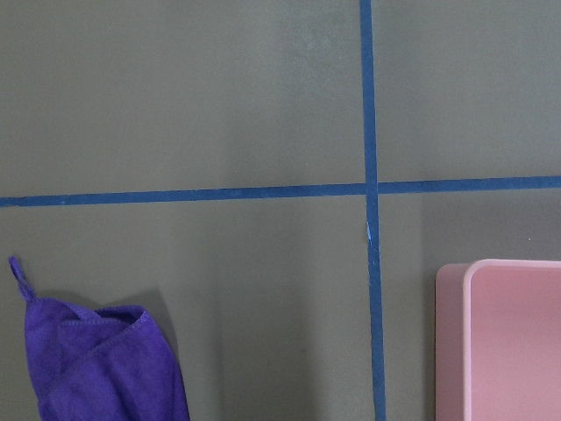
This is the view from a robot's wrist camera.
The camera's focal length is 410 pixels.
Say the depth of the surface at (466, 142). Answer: roughly 34.8 cm
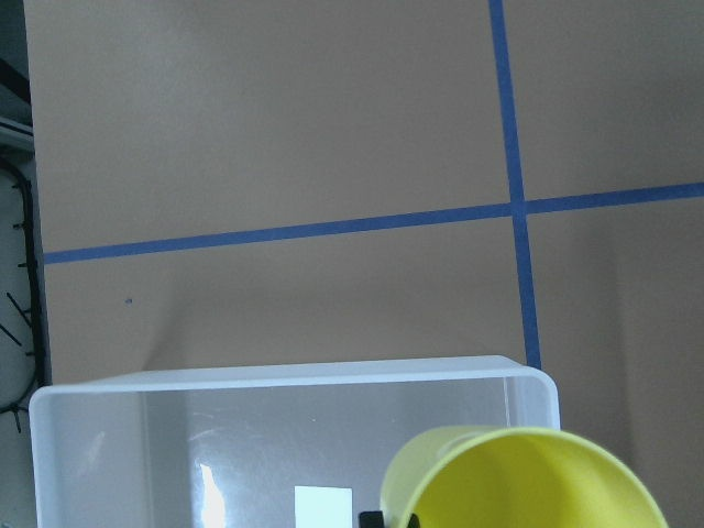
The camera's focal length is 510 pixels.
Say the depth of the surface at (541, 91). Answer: roughly 37.1 cm
